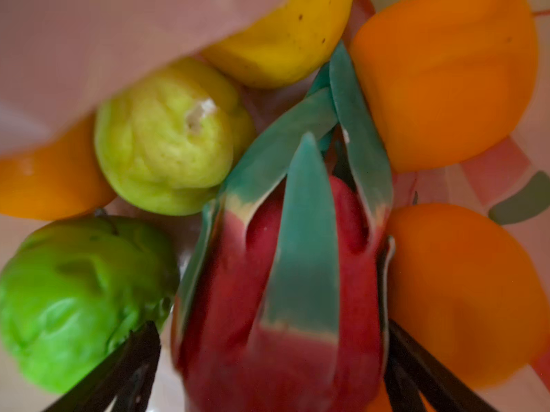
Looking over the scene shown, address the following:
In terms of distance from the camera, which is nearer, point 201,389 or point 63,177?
point 201,389

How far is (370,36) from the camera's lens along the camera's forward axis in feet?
0.29

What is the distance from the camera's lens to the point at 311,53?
0.10m

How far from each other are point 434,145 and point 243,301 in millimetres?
89

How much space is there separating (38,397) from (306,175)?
21.3cm

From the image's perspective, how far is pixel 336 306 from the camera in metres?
0.07

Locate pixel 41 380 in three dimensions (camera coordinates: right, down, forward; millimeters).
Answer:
(-88, 62, 87)

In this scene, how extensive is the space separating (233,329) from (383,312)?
5.2cm

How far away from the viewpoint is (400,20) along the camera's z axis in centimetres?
8.4

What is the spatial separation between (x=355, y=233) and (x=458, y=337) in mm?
50

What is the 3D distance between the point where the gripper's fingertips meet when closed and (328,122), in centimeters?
8.6

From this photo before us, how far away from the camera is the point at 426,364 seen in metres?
0.07

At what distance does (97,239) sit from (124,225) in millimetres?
17

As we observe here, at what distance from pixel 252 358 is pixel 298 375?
0.044ft

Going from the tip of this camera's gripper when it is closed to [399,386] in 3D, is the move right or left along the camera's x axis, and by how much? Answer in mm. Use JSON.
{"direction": "right", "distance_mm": 47}

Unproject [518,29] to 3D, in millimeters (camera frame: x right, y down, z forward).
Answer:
(78, -53, 75)

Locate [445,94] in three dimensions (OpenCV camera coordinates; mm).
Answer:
(61, -38, 83)

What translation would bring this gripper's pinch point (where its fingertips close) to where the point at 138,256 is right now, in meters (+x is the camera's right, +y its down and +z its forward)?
(-0.057, -0.027, 0.005)

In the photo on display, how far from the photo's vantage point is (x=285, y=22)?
8.7 cm

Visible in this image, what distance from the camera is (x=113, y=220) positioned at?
111 mm

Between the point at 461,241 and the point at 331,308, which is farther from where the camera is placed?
the point at 461,241

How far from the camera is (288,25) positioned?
0.290 feet

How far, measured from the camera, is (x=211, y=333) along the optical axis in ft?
0.23
